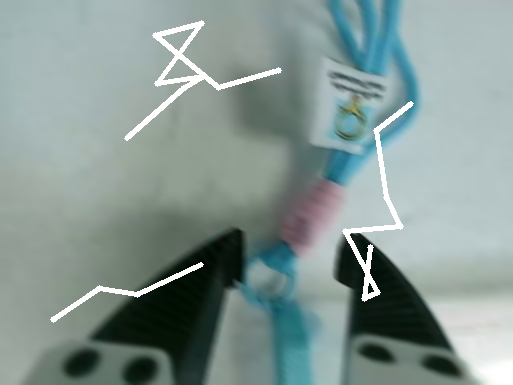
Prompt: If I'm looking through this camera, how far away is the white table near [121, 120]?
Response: Around 18 cm.

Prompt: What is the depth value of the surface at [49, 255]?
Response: Around 17 cm.

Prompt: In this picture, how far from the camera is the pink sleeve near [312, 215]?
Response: Around 16 cm.

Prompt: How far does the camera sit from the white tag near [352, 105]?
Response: Around 15 cm.

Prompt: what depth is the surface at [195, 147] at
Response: Around 17 cm.

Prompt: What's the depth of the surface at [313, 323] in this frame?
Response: Around 17 cm.

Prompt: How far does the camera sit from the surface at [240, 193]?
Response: Around 17 cm.

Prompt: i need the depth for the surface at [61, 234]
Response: Around 17 cm.

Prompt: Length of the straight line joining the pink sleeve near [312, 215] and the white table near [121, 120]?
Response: Around 10 cm.

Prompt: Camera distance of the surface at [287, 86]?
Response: Around 18 cm.

